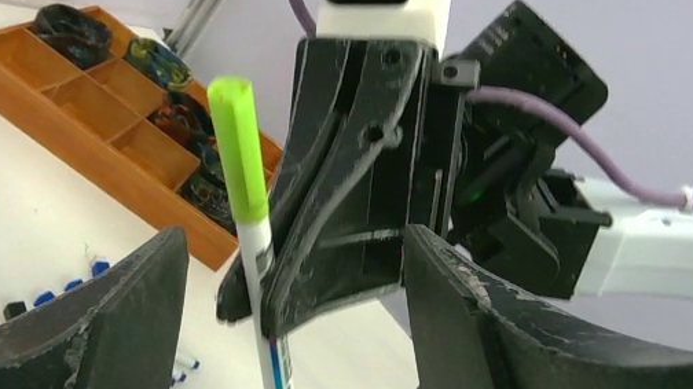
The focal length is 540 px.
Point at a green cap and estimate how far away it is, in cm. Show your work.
Pixel: (231, 94)
Endpoints: (220, 152), (258, 147)
Size in pixels = sqrt((258 - 220)**2 + (152 - 147)**2) = 38 px
Real size ~ 1.0 cm
Distance = focal length * real size / size in pixels = 540 * 1.0 / 38 = 14.2 cm
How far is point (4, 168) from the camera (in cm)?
50.4
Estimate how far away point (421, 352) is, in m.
0.126
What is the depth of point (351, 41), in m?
0.217
